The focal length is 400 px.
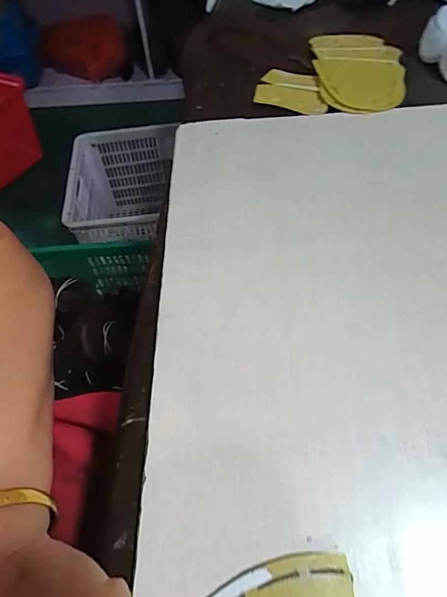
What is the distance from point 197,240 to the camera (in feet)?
1.082

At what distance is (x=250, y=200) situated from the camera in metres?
0.357

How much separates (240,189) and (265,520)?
26.5 centimetres

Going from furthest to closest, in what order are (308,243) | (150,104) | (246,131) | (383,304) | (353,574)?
(150,104), (246,131), (308,243), (383,304), (353,574)

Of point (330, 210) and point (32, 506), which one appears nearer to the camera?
point (32, 506)

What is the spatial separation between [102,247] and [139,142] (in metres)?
0.517

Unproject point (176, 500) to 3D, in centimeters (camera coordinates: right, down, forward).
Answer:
(-2.6, 10.9, 21.7)

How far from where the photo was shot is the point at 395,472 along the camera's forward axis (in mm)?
220

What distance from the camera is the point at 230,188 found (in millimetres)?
365

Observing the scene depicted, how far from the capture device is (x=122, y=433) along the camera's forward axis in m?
0.247

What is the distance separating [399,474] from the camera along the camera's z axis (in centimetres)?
22.0

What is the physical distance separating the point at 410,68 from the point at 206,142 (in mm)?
303

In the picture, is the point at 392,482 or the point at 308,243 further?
the point at 308,243

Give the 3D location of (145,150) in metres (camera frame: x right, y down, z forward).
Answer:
(-0.261, -0.496, 1.348)

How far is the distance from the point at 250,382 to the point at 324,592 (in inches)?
4.40

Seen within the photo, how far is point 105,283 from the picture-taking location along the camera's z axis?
1106 millimetres

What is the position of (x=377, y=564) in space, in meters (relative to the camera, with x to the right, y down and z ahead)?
(0.075, 0.129, 0.196)

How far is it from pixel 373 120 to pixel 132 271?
0.778 metres

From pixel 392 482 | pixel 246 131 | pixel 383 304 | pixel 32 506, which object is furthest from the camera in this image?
pixel 246 131

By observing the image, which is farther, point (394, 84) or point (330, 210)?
point (394, 84)

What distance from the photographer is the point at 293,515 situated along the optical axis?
8.28 inches

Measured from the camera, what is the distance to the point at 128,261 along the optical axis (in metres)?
1.035

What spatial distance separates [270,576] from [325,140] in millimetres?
377
